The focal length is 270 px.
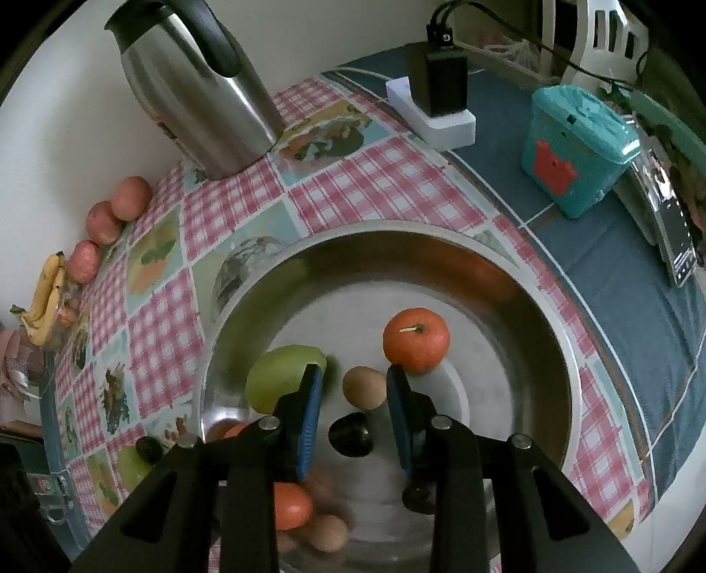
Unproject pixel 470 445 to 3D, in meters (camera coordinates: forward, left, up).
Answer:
(0.062, -0.033, -0.039)

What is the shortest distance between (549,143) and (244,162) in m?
0.301

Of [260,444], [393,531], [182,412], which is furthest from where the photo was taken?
[182,412]

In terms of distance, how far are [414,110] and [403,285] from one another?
0.562 ft

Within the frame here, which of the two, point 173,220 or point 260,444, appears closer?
point 260,444

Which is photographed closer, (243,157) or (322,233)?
(322,233)

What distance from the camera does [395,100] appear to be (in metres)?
0.225

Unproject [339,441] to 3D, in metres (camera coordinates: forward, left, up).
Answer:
(0.138, 0.007, -0.078)

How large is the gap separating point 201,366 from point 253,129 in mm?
249

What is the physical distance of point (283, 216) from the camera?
0.737ft

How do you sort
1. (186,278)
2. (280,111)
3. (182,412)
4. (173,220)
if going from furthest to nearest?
(280,111) → (173,220) → (186,278) → (182,412)

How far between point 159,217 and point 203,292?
0.593 feet

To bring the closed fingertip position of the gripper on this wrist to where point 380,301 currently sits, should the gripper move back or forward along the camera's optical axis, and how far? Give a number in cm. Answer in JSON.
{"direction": "forward", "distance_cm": 4.8}

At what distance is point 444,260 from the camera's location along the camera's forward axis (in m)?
0.154

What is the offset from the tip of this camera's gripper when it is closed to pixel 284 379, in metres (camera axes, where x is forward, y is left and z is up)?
(0.014, 0.039, -0.006)

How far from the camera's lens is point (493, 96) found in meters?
0.225

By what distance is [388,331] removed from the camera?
14.8 cm

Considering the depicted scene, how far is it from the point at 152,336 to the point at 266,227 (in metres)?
0.168

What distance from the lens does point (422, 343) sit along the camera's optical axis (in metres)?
0.135

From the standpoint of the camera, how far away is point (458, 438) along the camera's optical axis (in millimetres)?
66

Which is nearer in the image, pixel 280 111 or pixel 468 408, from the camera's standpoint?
pixel 468 408

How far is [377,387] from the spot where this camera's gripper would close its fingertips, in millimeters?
21

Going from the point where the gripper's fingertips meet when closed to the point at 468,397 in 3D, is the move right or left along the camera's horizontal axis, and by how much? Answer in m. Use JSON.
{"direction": "right", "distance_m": 0.069}

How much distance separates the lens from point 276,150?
266mm

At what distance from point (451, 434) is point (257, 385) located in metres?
0.117

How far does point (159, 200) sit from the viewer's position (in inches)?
12.25

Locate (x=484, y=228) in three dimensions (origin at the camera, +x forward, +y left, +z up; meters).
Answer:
(0.177, -0.097, 0.055)
